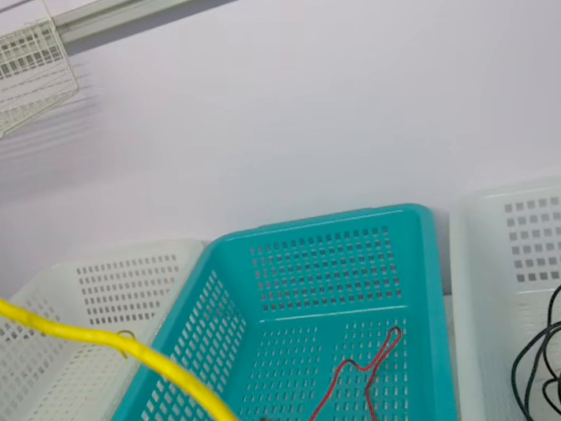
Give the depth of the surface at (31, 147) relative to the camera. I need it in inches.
27.3 inches
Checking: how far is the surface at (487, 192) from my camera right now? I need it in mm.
565 millimeters
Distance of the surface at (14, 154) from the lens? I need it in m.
0.707 meters
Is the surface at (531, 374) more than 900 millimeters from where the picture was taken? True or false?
false
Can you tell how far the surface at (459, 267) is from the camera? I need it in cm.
47.3 centimeters
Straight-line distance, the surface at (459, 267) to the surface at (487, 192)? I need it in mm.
127 millimeters
